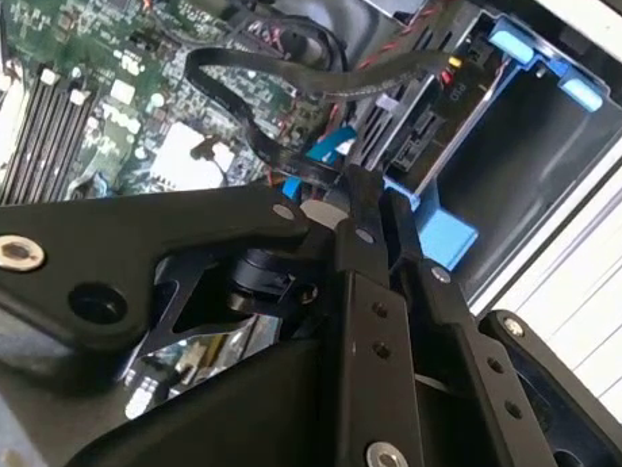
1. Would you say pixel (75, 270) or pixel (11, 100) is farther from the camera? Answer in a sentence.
Of pixel (75, 270) and pixel (11, 100), the one with the larger depth is pixel (11, 100).
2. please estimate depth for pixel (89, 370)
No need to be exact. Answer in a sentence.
As far as I can tell, pixel (89, 370) is 69mm from the camera.
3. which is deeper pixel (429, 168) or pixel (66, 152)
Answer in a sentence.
Comparing pixel (429, 168) with pixel (66, 152), the object at greater depth is pixel (66, 152).
